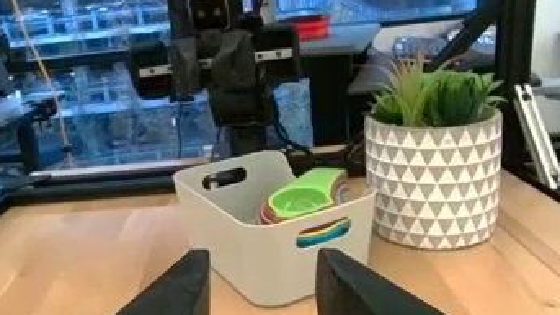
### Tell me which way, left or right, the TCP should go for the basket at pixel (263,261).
right

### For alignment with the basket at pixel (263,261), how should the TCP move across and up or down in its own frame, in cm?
3cm right, 16cm down

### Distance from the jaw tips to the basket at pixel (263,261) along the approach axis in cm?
roughly 30cm

